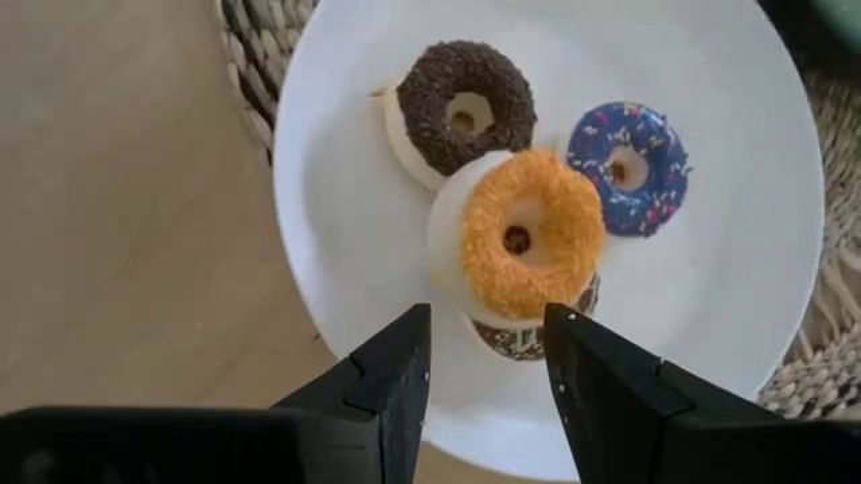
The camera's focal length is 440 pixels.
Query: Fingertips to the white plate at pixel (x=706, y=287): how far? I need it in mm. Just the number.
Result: 119
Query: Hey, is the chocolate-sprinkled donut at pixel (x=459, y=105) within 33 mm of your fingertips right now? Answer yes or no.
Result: no
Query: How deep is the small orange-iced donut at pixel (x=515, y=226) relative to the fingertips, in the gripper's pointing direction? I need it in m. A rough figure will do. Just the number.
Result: 0.02
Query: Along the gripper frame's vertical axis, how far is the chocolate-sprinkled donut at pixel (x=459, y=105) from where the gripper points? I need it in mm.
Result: up by 50
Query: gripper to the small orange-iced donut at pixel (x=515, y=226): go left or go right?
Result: right
